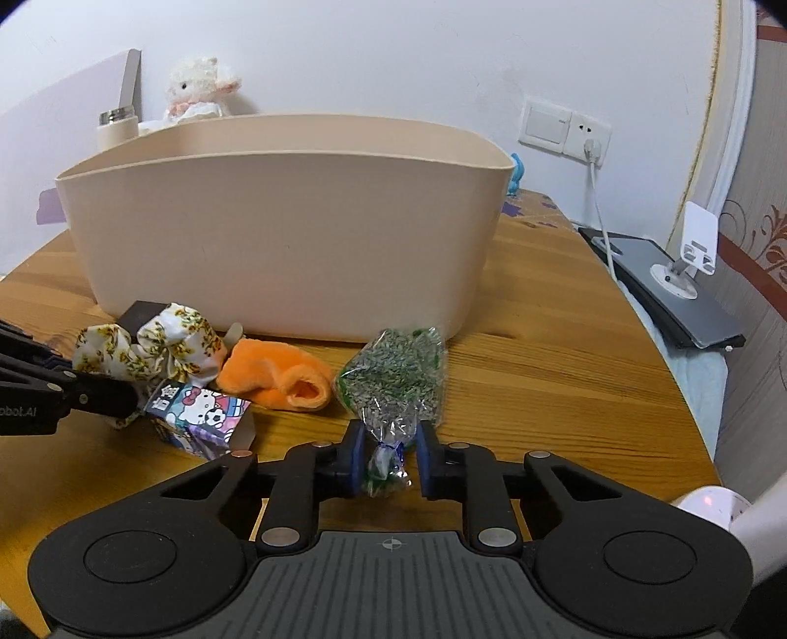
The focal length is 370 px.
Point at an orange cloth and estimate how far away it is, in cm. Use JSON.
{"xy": [277, 376], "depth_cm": 16.6}
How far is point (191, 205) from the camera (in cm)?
14.8
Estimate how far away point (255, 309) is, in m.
0.195
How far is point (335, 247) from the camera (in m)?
0.168
